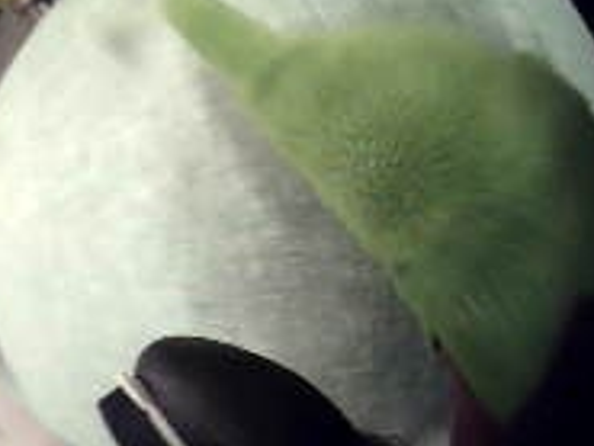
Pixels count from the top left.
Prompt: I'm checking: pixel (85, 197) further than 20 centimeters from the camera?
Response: no

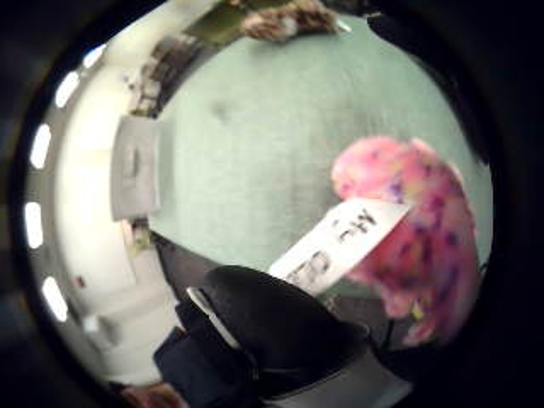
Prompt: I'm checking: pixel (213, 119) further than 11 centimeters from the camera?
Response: yes

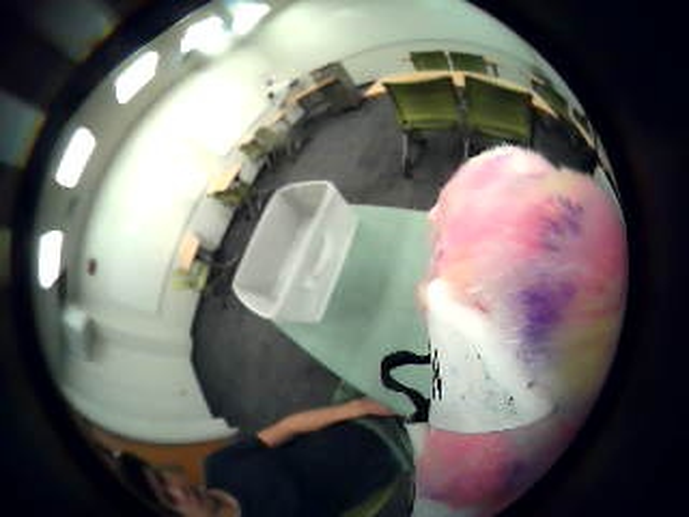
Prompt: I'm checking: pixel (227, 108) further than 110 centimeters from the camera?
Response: yes

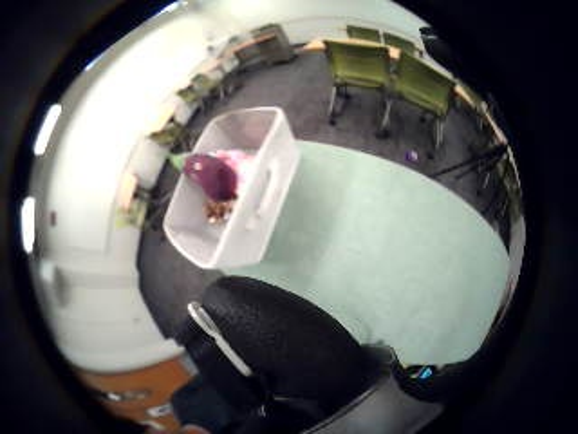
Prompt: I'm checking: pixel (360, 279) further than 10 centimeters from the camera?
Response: yes

